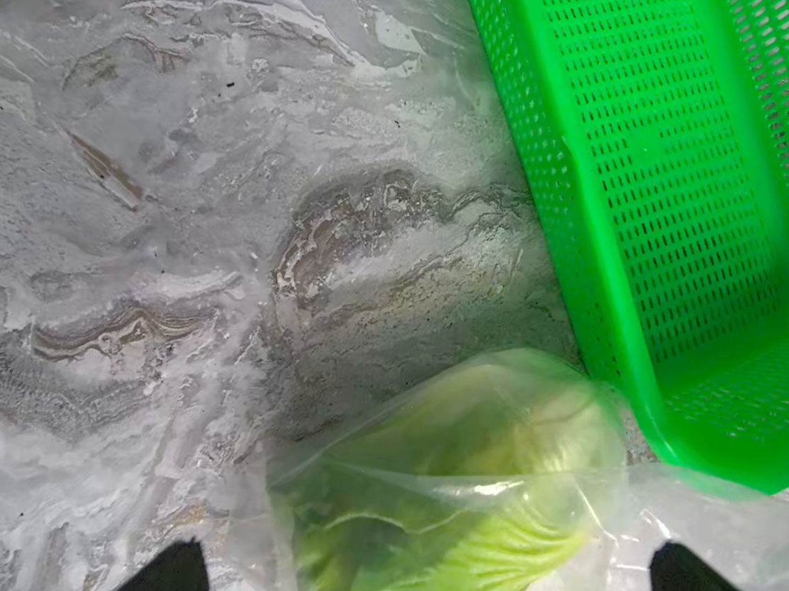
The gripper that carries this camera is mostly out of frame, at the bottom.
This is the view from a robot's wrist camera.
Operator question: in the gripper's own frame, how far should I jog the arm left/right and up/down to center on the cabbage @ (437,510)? 3 mm right, then 73 mm down.
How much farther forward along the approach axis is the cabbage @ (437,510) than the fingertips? 79 mm.
